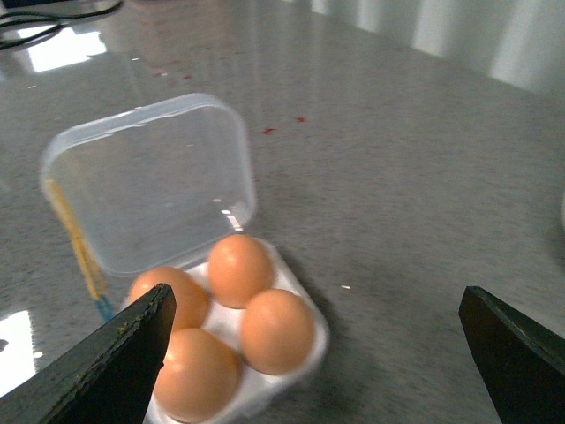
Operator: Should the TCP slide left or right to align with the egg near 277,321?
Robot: left
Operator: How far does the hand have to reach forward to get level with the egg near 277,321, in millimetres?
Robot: 51
